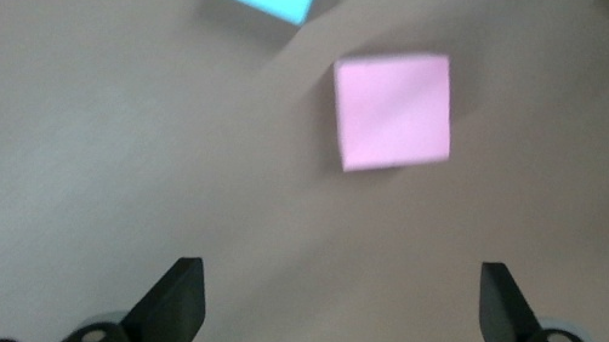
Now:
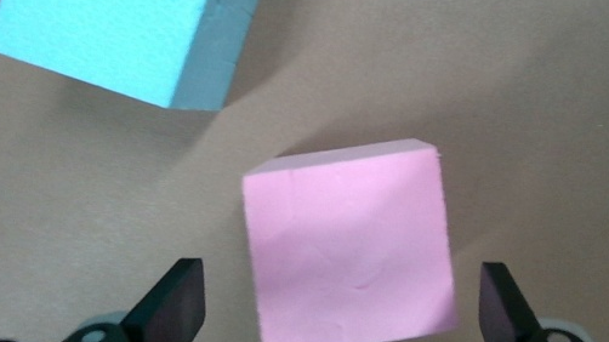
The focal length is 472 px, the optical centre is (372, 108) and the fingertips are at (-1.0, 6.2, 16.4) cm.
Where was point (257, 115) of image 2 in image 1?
[327, 30]
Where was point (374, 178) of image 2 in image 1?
[412, 73]
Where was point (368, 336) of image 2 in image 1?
[400, 159]
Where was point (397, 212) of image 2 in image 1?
[423, 93]
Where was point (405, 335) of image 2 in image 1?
[421, 160]
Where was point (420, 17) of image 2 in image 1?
out of view
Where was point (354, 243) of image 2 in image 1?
[398, 108]
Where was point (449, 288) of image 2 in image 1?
[447, 138]
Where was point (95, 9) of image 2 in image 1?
out of view
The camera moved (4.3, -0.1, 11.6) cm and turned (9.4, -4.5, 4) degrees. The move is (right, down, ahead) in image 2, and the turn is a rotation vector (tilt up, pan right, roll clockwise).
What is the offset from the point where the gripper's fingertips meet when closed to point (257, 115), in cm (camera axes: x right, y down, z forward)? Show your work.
In image 1: (327, 30)
Lens distortion: small
With the camera's turn undone = (327, 30) rotated by (-9.4, 4.5, -4) degrees = (362, 110)
Shift in x = 362 - 257 = 105 px
Pixels from centre = 362 - 372 = -10 px
Depth = (focal length * move right - pixels from centre * move ahead) / shift = (472 * 4.3 - (-10) * 11.6) / 105 = (2029.6 - (-116)) / 105 = 2145.6 / 105 = 20.4 cm
Right of the camera = (x - centre x) * depth / focal length = (257 - 372) * 20.4 / 472 = -5.0 cm
Down from the camera = (y - centre y) * depth / focal length = (115 - 108) * 20.4 / 472 = 0.3 cm
Offset = (right, down, depth) - fingertips = (-5.0, 0.3, 20.4) - (-1.0, 6.2, 16.4) = (-4.0, -5.9, 4.0) cm
Is that point where the fingertips would close? no
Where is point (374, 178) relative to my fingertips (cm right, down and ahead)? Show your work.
In image 1: (412, 73)
Lens distortion: small
With the camera's turn undone = (412, 73) rotated by (-9.4, 4.5, -4) degrees = (450, 147)
Shift in x = 450 - 374 = 76 px
Pixels from centre = 450 - 372 = 78 px
Depth = (focal length * move right - pixels from centre * move ahead) / shift = (472 * 4.3 - 78 * 11.6) / 76 = (2029.6 - 904.8) / 76 = 1124.8 / 76 = 14.8 cm
Right of the camera = (x - centre x) * depth / focal length = (374 - 372) * 14.8 / 472 = 0.1 cm
Down from the camera = (y - centre y) * depth / focal length = (178 - 108) * 14.8 / 472 = 2.2 cm
Offset = (right, down, depth) - fingertips = (0.1, 2.2, 14.8) - (-1.0, 6.2, 16.4) = (1.1, -4.0, -1.6) cm
Is that point where the fingertips would close? no
